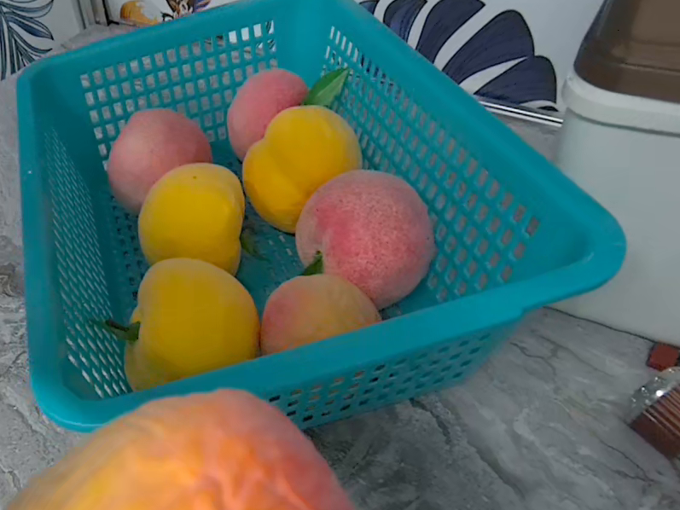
Q: Give me the direct distance from the surface at (411, 90) to the surface at (434, 436).
A: about 20.0 cm
Q: Which is the closer of the two, the surface at (610, 16) or the surface at (411, 90)?
A: the surface at (610, 16)
Q: From where the camera is, is the surface at (427, 89) the more distant one compared to the surface at (434, 436)?
A: yes
